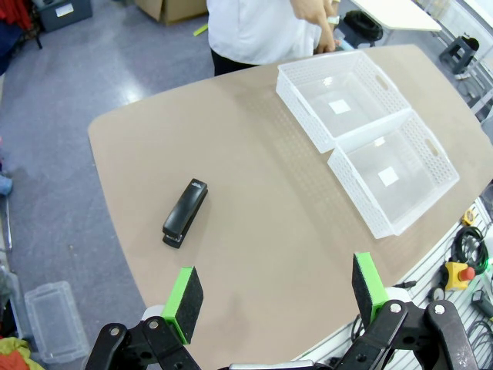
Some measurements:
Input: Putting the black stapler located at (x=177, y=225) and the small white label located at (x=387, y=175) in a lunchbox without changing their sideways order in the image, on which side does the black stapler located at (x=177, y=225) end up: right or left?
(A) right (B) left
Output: B
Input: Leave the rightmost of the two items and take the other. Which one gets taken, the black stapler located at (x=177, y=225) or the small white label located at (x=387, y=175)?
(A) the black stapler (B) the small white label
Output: A
